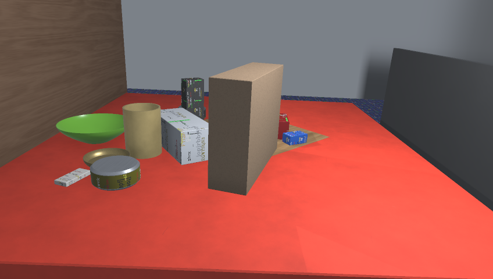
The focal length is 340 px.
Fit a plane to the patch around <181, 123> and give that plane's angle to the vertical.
90°
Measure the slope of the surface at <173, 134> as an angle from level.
90°
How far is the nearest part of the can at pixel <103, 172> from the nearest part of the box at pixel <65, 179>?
2cm
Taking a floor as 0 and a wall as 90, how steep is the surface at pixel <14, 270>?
90°
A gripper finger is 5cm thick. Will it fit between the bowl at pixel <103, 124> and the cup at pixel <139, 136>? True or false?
false
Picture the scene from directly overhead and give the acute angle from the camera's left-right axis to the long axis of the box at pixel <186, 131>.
58°
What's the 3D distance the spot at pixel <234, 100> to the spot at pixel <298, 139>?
35cm
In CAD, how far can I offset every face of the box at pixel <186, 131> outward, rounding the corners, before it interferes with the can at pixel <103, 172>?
9cm
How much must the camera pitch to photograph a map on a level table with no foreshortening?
71°
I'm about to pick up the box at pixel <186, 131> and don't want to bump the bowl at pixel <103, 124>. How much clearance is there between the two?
5cm
